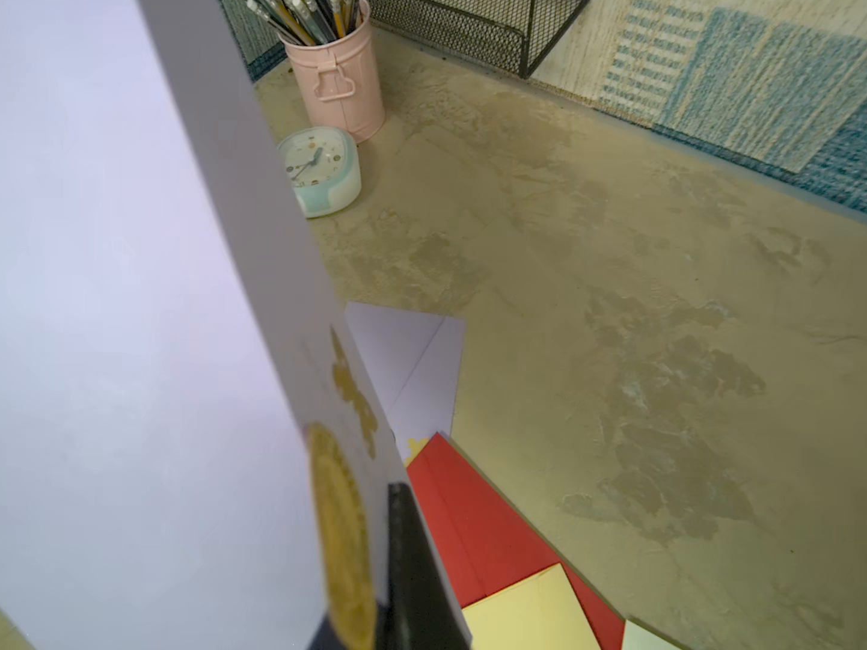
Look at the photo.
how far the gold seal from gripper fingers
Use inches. About 1.2 inches.
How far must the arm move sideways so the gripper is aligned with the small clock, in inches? Left: 2.8 inches.
